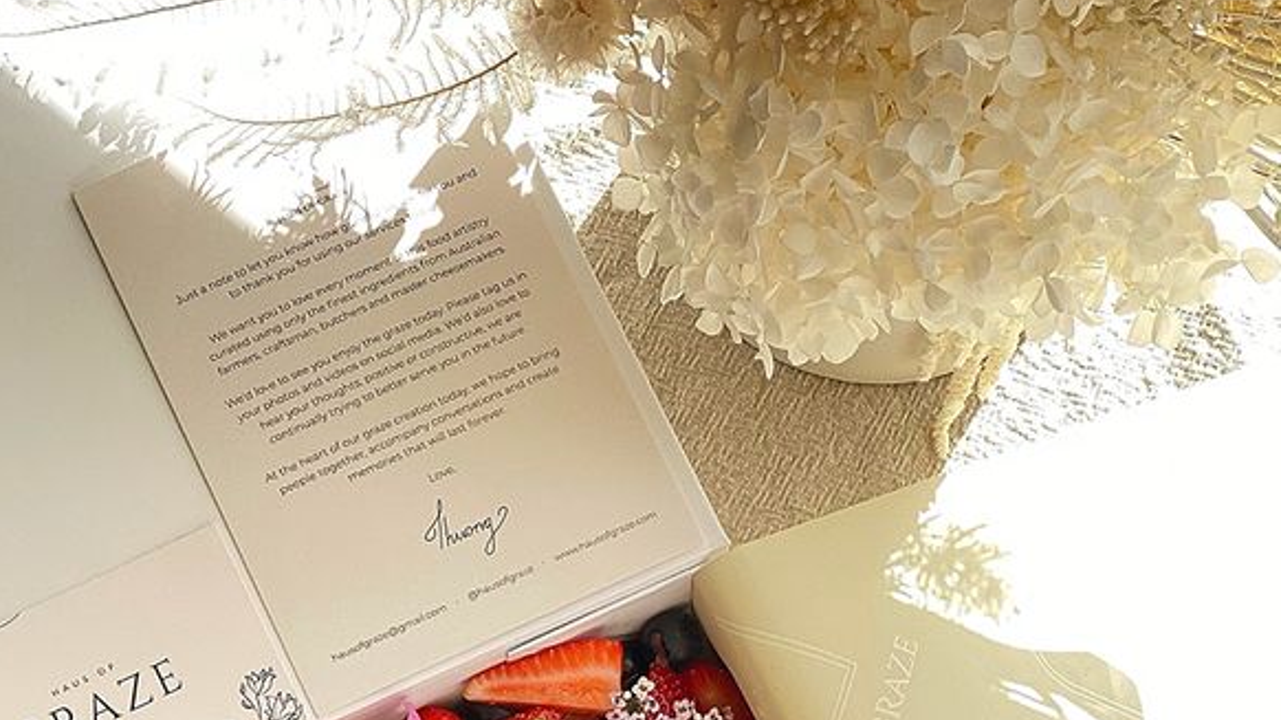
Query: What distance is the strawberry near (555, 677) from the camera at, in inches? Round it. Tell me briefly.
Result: In this image, the depth of the strawberry near (555, 677) is roughly 26 in.
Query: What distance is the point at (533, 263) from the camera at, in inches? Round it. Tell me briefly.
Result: In this image, the depth of the point at (533, 263) is roughly 26 in.
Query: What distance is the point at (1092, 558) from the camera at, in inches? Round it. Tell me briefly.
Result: In this image, the depth of the point at (1092, 558) is roughly 25 in.
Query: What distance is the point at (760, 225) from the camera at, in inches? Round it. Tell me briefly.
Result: In this image, the depth of the point at (760, 225) is roughly 21 in.
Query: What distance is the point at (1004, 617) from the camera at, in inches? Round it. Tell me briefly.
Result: In this image, the depth of the point at (1004, 617) is roughly 25 in.
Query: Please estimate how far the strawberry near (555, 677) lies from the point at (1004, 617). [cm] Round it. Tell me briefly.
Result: Measured in 3D, the distance from the strawberry near (555, 677) to the point at (1004, 617) is 11 cm.
